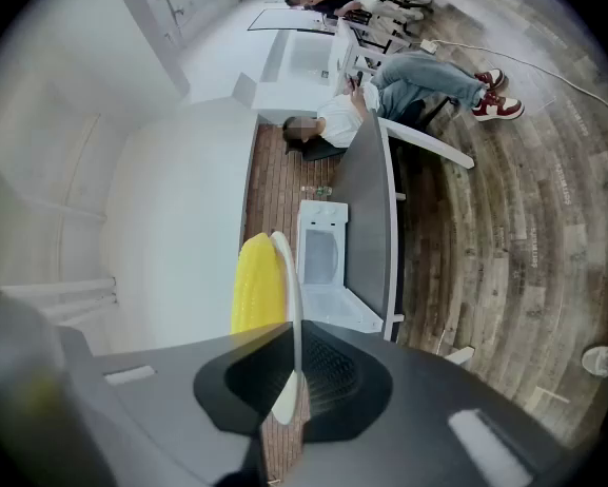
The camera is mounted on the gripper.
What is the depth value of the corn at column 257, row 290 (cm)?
11.7 centimeters
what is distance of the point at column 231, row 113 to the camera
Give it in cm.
112.8 centimeters
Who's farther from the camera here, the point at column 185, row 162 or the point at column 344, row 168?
The point at column 185, row 162
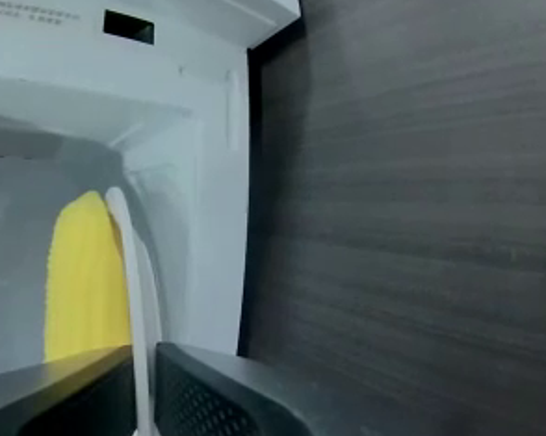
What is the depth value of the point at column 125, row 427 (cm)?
8.4 centimeters
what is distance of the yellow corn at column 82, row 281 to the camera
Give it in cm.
9.4 centimeters
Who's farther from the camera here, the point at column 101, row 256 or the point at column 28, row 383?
The point at column 101, row 256
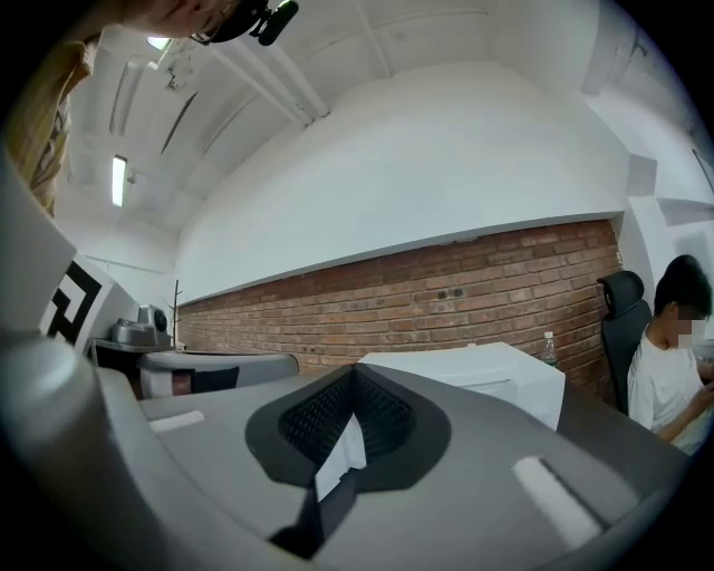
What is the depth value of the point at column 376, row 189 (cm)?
76.1 centimeters
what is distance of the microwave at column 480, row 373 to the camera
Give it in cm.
25.8 centimeters
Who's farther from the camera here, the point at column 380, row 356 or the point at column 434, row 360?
The point at column 380, row 356
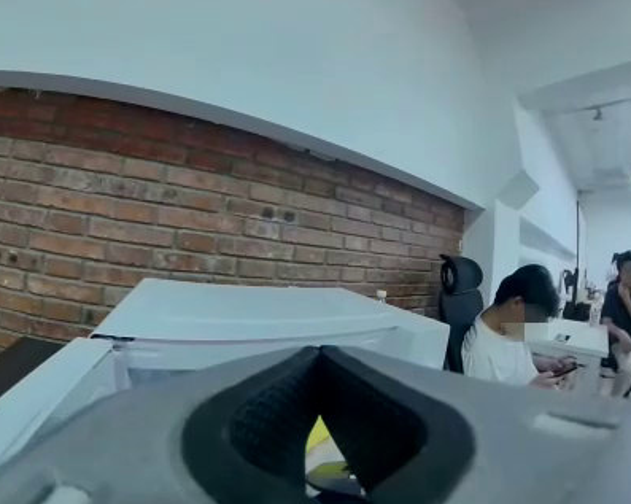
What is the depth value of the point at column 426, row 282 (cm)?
110.1 centimeters
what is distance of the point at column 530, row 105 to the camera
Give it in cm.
102.7 centimeters
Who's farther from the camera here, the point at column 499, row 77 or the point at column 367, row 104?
The point at column 499, row 77
